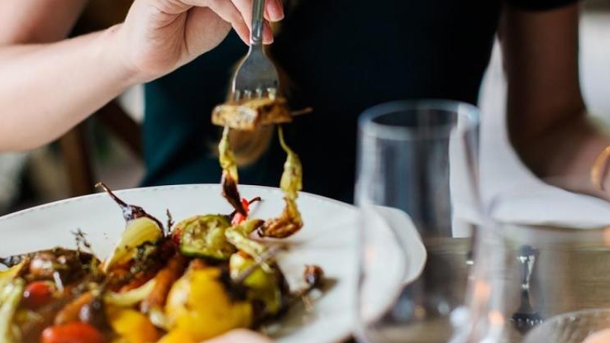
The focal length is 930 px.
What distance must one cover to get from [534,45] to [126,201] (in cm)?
75

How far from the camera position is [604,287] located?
1.72 feet

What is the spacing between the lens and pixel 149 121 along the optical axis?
136 centimetres

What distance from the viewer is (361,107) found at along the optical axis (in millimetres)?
1291

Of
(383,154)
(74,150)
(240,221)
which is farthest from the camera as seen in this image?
(74,150)

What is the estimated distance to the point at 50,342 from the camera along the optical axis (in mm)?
601

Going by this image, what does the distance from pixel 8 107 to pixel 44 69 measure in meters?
0.08

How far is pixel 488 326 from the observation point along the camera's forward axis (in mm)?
486

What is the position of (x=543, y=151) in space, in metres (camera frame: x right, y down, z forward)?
(0.34, -0.03, 1.32)

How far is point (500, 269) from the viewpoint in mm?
510

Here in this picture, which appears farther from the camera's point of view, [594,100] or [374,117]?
[594,100]

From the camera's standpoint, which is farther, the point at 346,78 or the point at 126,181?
the point at 126,181

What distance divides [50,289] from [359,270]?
0.91ft

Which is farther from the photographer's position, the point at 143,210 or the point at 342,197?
the point at 342,197

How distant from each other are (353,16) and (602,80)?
313 centimetres

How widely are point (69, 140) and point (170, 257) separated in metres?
0.92

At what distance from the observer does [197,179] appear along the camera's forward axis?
1.27 m

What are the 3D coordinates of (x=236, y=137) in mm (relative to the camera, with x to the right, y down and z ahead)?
(-89, -44, 1216)

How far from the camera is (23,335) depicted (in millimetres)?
617

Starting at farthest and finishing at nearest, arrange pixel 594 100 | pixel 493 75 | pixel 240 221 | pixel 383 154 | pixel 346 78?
pixel 594 100 → pixel 493 75 → pixel 346 78 → pixel 240 221 → pixel 383 154

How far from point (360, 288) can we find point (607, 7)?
5079 mm

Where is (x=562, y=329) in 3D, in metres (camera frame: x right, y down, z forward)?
(0.17, 0.10, 0.60)

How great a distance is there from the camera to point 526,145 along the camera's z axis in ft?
4.49
